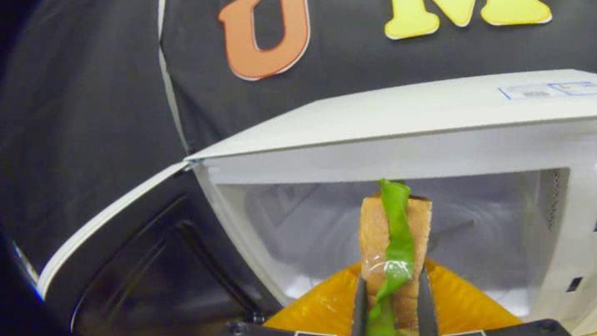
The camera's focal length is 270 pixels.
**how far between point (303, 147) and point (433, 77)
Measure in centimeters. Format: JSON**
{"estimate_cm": 38.6}

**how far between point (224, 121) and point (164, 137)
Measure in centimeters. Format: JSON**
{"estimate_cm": 26.0}

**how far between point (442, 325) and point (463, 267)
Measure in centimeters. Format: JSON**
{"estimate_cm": 22.1}

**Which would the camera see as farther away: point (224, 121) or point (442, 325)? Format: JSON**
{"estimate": "point (224, 121)"}

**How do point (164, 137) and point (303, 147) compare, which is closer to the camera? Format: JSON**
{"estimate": "point (303, 147)"}

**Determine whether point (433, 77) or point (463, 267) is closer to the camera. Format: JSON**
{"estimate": "point (463, 267)"}

